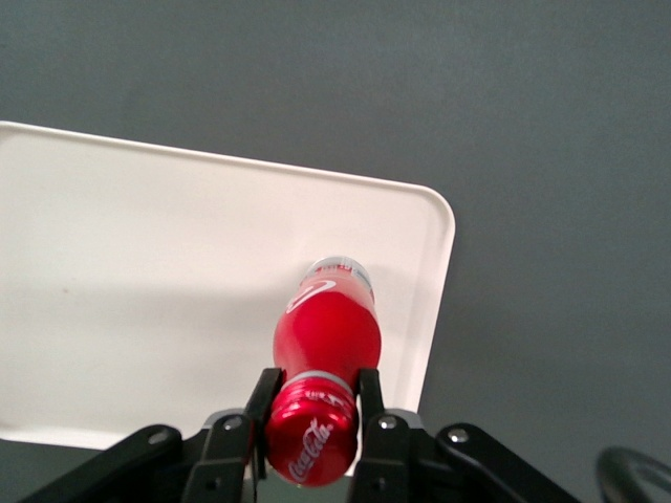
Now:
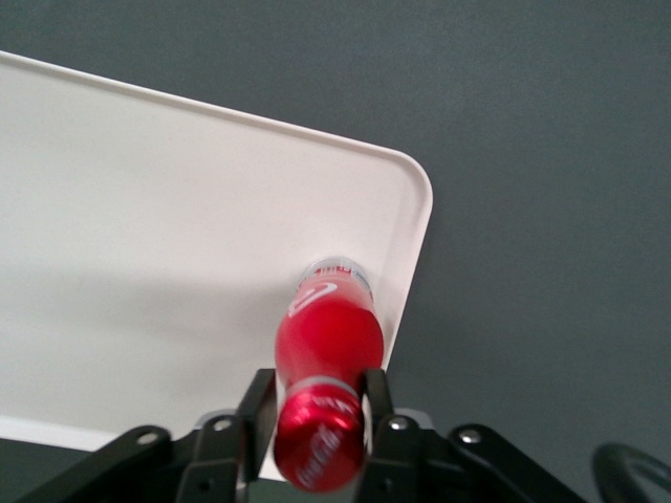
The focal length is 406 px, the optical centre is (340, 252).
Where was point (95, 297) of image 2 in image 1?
[180, 325]
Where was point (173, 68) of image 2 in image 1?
[230, 133]
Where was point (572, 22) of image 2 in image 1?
[564, 60]
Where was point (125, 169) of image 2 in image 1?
[197, 219]
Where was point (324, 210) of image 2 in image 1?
[363, 238]
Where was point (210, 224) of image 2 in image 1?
[269, 258]
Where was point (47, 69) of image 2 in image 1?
[131, 145]
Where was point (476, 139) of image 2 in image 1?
[488, 167]
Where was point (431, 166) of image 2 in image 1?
[451, 193]
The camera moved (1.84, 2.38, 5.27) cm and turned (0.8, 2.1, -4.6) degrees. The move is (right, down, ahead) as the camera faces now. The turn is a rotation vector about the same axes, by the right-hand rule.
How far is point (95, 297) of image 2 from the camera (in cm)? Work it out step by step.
In image 1: (180, 325)
Lens distortion: small
Without the rotation = (180, 325) rotated by (-0.8, -2.1, 4.6) degrees = (156, 318)
Disparity in x = 156 - 95 = 61 px
Pixels from centre = 156 - 340 = -184 px
Depth = (focal length × move right - pixels from centre × move ahead) / disparity = (406 × 1.84 - (-184) × 5.27) / 61 = (747.04 - (-969.68)) / 61 = 1716.72 / 61 = 28.1 cm
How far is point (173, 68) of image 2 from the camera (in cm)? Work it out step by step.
In image 1: (230, 133)
Lens distortion: small
Without the rotation = (230, 133) rotated by (-0.8, -2.1, 4.6) degrees = (224, 129)
Disparity in y = 129 - 68 = 61 px
Pixels from centre = 129 - 252 = -123 px
Depth = (focal length × move down - pixels from centre × move ahead) / disparity = (406 × 2.38 - (-123) × 5.27) / 61 = (966.28 - (-648.21)) / 61 = 1614.49 / 61 = 26.5 cm
